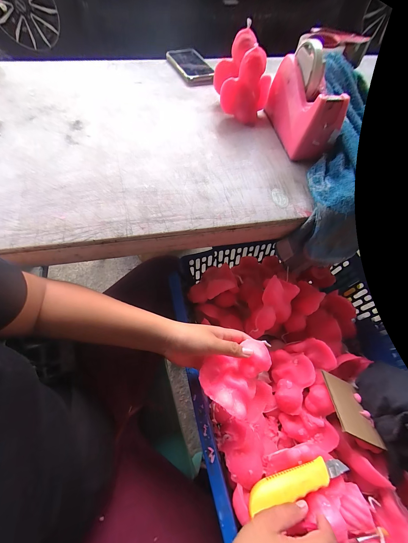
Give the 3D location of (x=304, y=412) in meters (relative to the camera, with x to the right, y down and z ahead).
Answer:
(0.175, 0.247, 0.373)

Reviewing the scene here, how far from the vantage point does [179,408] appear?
2.699ft

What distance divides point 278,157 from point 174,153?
19.7 centimetres

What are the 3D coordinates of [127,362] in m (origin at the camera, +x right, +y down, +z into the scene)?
(-0.146, 0.177, 0.407)

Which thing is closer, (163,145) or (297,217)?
(297,217)

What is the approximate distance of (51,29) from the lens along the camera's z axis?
173.3 centimetres

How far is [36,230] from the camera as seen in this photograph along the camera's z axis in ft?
1.034

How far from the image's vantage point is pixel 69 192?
1.147 feet

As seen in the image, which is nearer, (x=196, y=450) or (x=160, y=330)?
(x=160, y=330)

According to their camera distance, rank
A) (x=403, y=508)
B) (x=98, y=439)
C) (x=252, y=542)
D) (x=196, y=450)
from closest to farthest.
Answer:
(x=252, y=542) → (x=98, y=439) → (x=403, y=508) → (x=196, y=450)

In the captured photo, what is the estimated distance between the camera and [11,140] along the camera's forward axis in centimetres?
40.3

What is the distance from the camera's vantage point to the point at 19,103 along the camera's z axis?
45.9 centimetres

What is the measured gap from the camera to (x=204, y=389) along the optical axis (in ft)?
0.958

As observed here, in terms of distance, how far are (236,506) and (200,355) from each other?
0.685 feet

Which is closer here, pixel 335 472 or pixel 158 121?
pixel 335 472

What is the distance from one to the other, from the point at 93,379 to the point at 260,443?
288mm

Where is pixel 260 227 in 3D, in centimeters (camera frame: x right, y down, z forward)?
(9.1, -6.9, 36.6)

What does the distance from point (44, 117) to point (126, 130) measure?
165 millimetres

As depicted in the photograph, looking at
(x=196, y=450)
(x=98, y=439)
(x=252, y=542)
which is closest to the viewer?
(x=252, y=542)

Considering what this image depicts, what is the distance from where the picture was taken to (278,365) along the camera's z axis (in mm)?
423

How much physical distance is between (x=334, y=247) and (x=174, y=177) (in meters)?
0.307

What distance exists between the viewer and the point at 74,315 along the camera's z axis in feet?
0.954

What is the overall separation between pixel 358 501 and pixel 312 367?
0.594 feet
